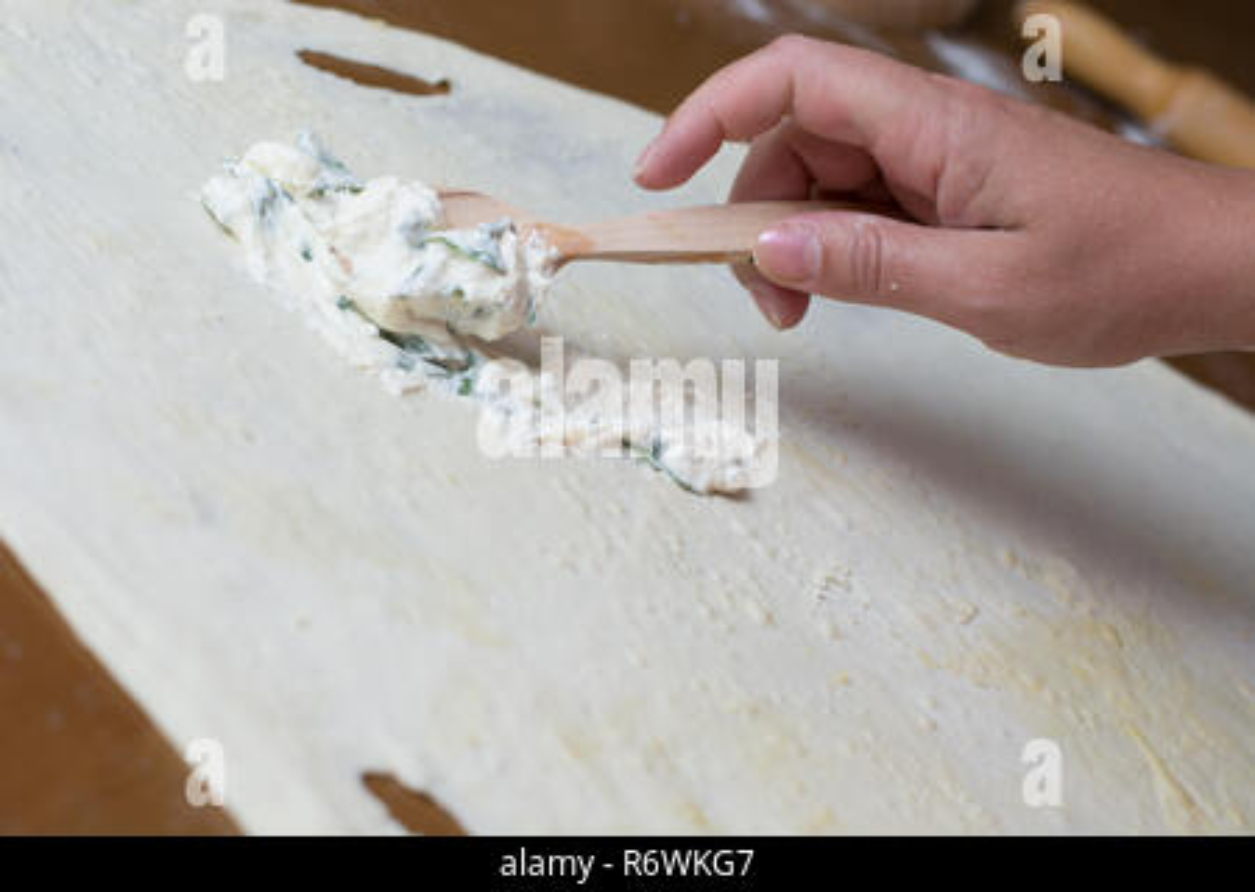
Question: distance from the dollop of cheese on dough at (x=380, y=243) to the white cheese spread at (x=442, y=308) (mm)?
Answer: about 24 mm

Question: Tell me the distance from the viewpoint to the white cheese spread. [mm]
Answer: about 511 mm

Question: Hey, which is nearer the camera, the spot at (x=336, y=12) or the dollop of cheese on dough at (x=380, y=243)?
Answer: the dollop of cheese on dough at (x=380, y=243)

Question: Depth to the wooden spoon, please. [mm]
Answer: about 527 mm

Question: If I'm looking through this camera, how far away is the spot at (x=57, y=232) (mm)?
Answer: about 520 mm

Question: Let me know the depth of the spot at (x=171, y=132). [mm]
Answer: about 579 mm

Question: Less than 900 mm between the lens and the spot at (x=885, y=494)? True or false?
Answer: true

